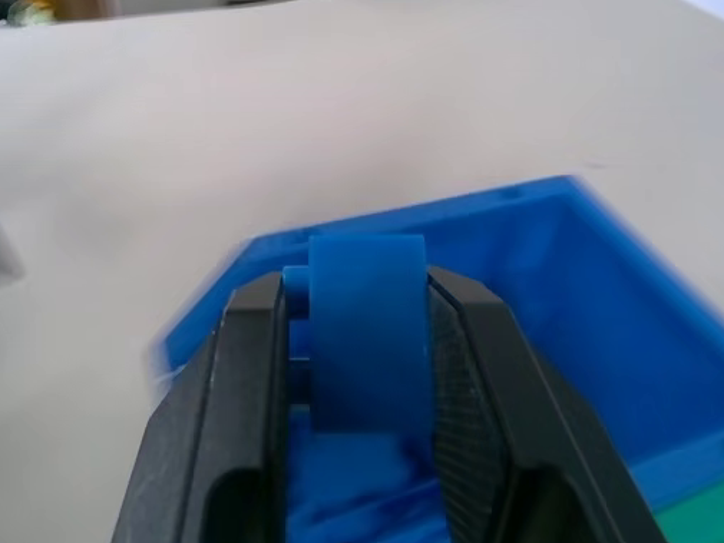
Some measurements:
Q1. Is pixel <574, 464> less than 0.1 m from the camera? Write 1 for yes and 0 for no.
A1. 1

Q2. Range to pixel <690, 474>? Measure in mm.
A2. It's about 153 mm away.

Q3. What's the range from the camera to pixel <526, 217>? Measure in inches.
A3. About 9.3 in.

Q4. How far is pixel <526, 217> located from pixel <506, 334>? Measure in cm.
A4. I'd say 17.1 cm.

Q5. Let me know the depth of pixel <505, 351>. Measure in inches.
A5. 2.8 in or so.

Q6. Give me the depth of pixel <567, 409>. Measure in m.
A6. Maybe 0.065 m.

